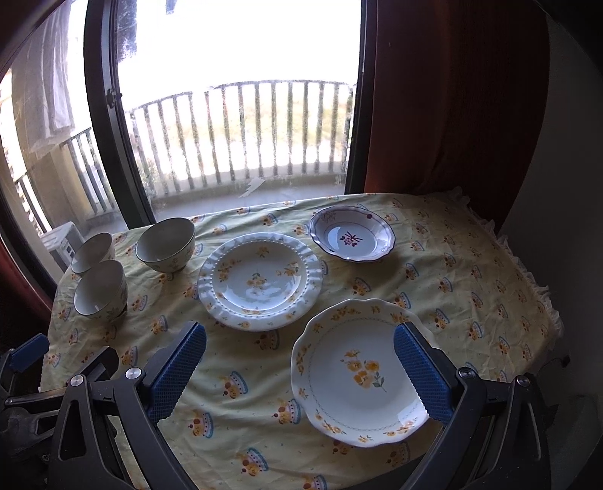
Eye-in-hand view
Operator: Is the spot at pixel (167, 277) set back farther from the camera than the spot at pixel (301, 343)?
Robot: yes
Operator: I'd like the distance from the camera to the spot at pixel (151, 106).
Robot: approximately 45.5cm
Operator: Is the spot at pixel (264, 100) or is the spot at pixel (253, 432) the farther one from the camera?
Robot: the spot at pixel (264, 100)
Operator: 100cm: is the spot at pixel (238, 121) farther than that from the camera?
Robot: no
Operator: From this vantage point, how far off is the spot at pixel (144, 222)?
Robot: approximately 64.8cm
